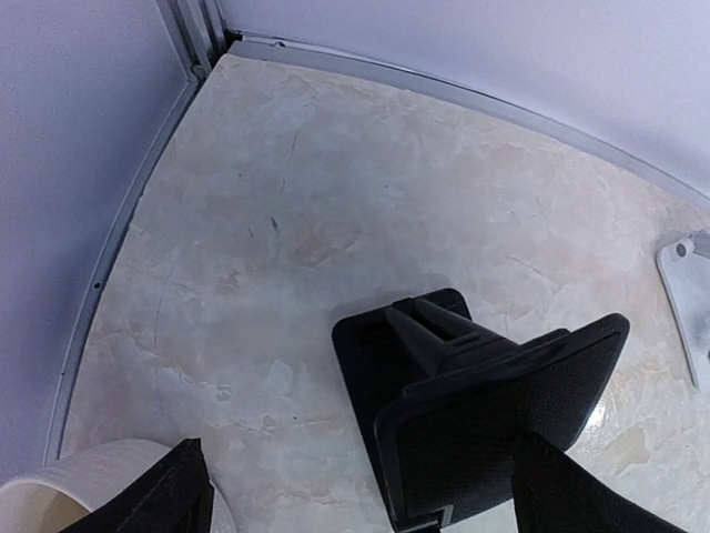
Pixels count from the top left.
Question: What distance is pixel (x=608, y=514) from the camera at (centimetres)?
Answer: Its depth is about 5 centimetres.

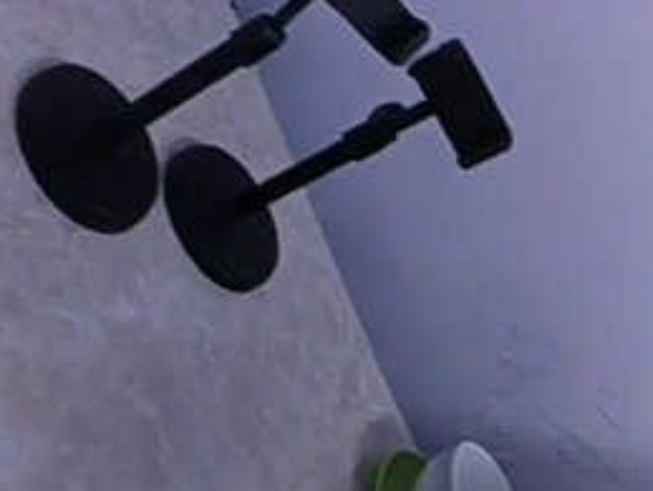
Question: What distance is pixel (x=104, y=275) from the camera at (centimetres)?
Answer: Its depth is about 51 centimetres.

